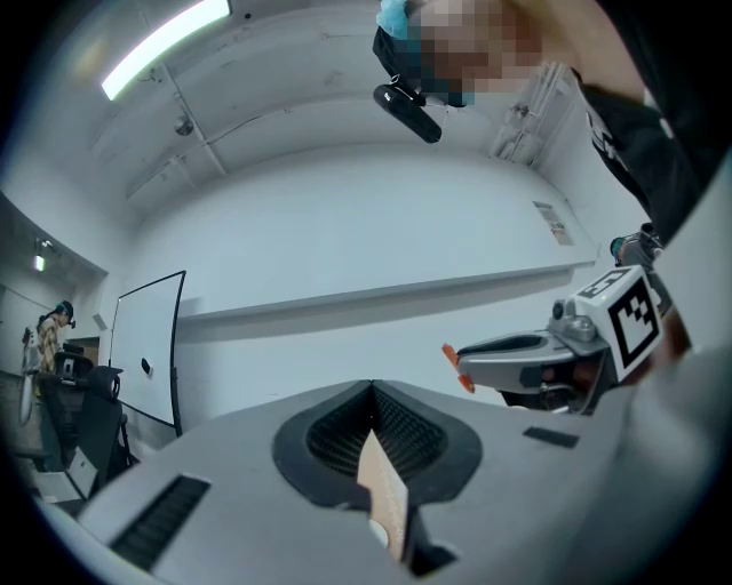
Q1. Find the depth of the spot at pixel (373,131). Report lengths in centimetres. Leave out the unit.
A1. 131.3

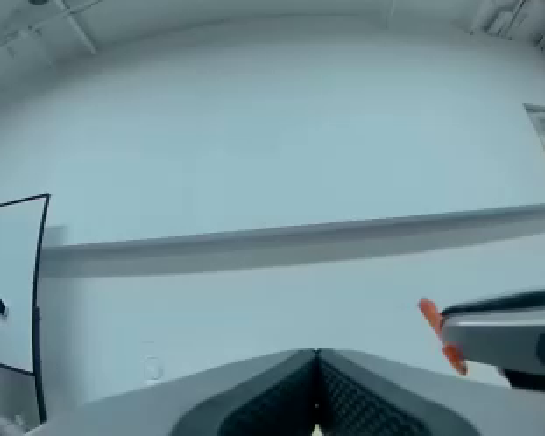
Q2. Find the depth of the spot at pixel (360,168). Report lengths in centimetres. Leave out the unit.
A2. 119.5

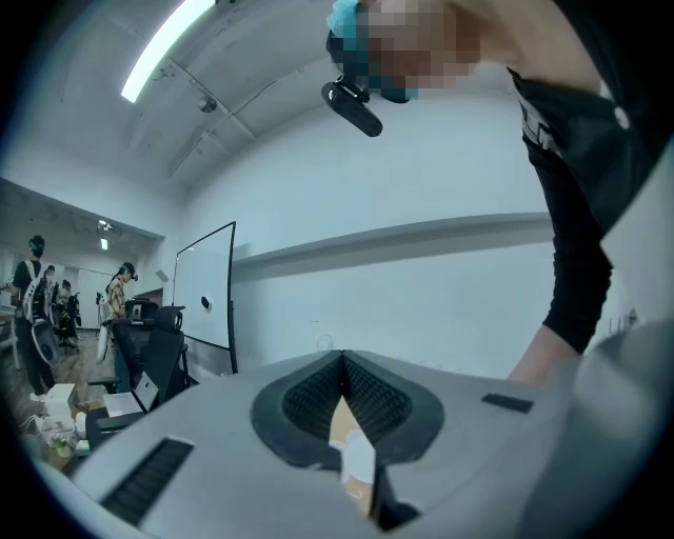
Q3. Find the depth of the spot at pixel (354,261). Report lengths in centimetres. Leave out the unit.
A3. 98.3

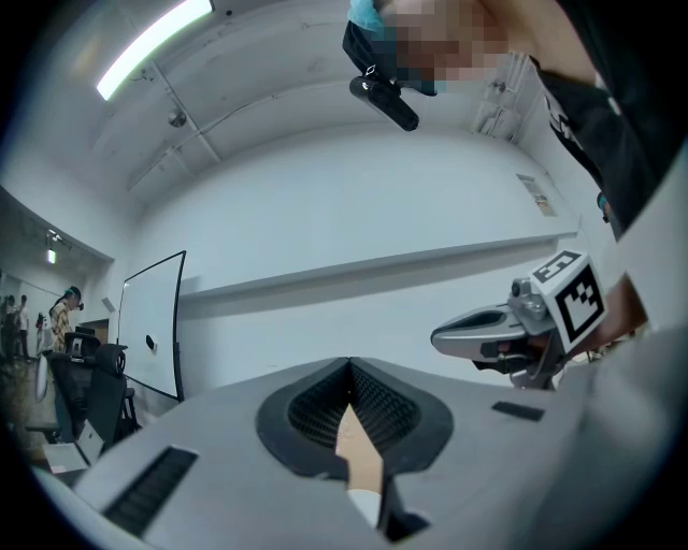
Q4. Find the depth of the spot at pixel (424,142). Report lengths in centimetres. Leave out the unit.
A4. 114.9

